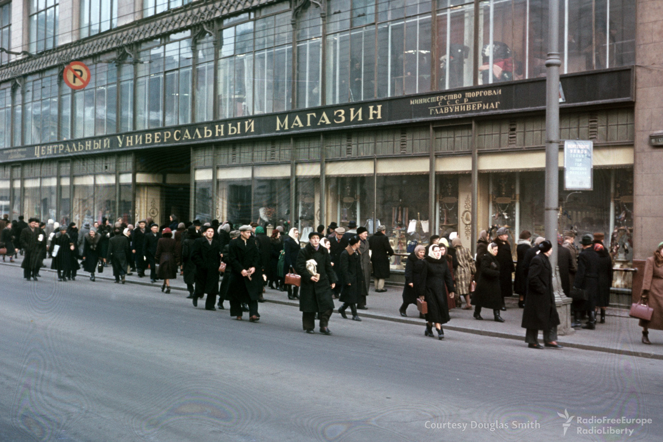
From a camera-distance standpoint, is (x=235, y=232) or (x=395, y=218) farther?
(x=395, y=218)

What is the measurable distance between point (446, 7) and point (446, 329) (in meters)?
10.1

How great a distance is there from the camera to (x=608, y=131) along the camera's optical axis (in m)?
15.2

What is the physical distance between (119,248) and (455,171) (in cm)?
1047

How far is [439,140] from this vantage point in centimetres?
1852

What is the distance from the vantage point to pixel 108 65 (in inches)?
1240

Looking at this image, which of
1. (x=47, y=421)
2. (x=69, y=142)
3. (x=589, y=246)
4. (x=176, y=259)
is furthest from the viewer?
(x=69, y=142)

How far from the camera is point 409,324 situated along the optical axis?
13.4m

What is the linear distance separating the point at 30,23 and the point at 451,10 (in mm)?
28388

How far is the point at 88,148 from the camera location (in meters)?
32.7

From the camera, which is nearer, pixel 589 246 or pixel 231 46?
pixel 589 246

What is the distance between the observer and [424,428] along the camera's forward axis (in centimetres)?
585

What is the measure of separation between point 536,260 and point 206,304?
24.5ft

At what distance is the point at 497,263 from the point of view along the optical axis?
1348cm

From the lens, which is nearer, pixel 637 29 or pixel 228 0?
pixel 637 29

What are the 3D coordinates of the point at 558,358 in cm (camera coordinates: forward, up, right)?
(979, -206, 340)

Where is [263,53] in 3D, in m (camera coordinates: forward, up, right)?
(24.00, 6.15, -2.49)

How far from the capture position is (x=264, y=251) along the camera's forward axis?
1759 centimetres

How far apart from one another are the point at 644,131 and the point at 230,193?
15526 millimetres

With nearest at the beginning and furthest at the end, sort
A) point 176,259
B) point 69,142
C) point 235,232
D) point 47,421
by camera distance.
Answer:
point 47,421, point 235,232, point 176,259, point 69,142

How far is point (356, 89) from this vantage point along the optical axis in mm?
20734

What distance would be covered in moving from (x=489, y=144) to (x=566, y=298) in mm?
6435

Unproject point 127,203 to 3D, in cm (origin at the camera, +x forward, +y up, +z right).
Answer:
(3094, 82, -968)
